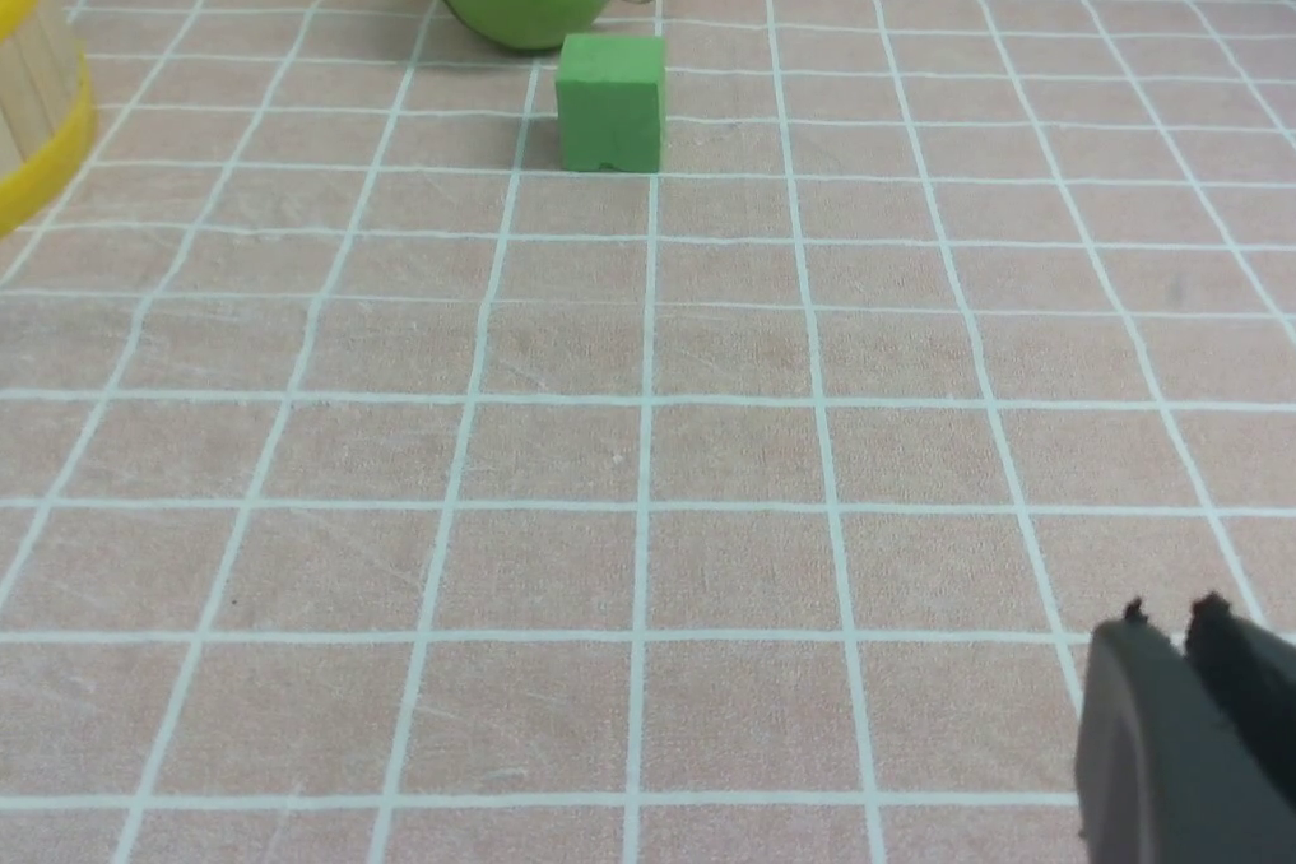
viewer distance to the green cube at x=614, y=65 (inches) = 15.5
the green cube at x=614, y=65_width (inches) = 1.4
